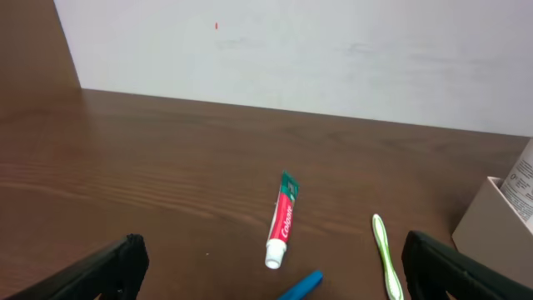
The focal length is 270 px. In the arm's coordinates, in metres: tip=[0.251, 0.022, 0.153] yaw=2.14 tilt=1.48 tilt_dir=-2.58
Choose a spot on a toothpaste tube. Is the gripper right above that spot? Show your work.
Toothpaste tube: at (281, 221)
Going straight down, the gripper lands: below the picture
Gap right in the picture ≈ 0.027 m
Gap up in the picture ≈ 0.157 m
Picture right, in the arm's axes = (cos(yaw), sin(yaw)) = (cos(2.14), sin(2.14)) = (-0.539, 0.842)
Picture up, in the arm's axes = (-sin(yaw), cos(yaw)) = (-0.842, -0.539)
Move = gap right × picture right + gap up × picture up = 0.027 × (-0.539, 0.842) + 0.157 × (-0.842, -0.539) = (-0.147, -0.062) m
New position = tip + move = (0.251, 0.022) + (-0.147, -0.062) = (0.104, -0.040) m
Length of the move = √((-0.147)² + (-0.062)²) = 0.160 m
Lined up (within 0.02 m)? 0.160 ≥ 0.02, so no
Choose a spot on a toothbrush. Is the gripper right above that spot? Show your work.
Toothbrush: at (380, 240)
Going straight down, the gripper lands: below the picture
Gap right in the picture ≈ 0.141 m
Gap up in the picture ≈ 0.147 m
Picture right, in the arm's axes = (cos(yaw), sin(yaw)) = (cos(2.14), sin(2.14)) = (-0.539, 0.842)
Picture up, in the arm's axes = (-sin(yaw), cos(yaw)) = (-0.842, -0.539)
Move = gap right × picture right + gap up × picture up = 0.141 × (-0.539, 0.842) + 0.147 × (-0.842, -0.539) = (-0.200, 0.039) m
New position = tip + move = (0.251, 0.022) + (-0.200, 0.039) = (0.051, 0.061) m
Length of the move = √((-0.200)² + 0.039²) = 0.204 m
Lined up (within 0.02 m)? 0.204 ≥ 0.02, so no
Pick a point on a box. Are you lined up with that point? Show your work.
Box: at (493, 237)
Going straight down, the gripper lands: below the picture
Gap right in the picture ≈ 0.220 m
Gap up in the picture ≈ 0.110 m
Picture right, in the arm's axes = (cos(yaw), sin(yaw)) = (cos(2.14), sin(2.14)) = (-0.539, 0.842)
Picture up, in the arm's axes = (-sin(yaw), cos(yaw)) = (-0.842, -0.539)
Move = gap right × picture right + gap up × picture up = 0.220 × (-0.539, 0.842) + 0.110 × (-0.842, -0.539) = (-0.211, 0.126) m
New position = tip + move = (0.251, 0.022) + (-0.211, 0.126) = (0.040, 0.148) m
Length of the move = √((-0.211)² + 0.126²) = 0.246 m
Lined up (within 0.02 m)? 0.246 ≥ 0.02, so no
